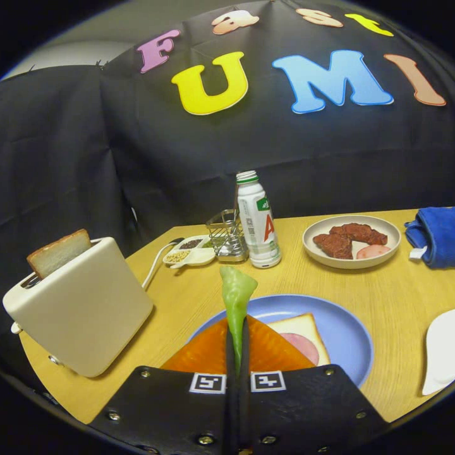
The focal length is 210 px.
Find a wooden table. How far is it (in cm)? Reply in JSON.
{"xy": [395, 291], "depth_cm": 24.2}
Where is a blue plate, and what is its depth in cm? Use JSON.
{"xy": [344, 329], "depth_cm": 19.9}
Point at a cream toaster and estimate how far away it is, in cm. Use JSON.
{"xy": [85, 306], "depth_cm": 19.9}
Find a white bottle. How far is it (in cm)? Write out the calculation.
Position in the image: (257, 222)
Endpoints: (241, 223), (272, 216)
Apparent size = √((272 − 241)² + (223 − 216)²) = 32 px
Actual size ≈ 5.9 cm
Depth = focal length × actual size ÷ apparent size = 210 × 5.9 ÷ 32 = 38.7 cm
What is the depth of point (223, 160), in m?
0.704
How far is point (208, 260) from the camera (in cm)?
47.9
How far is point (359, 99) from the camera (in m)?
0.443
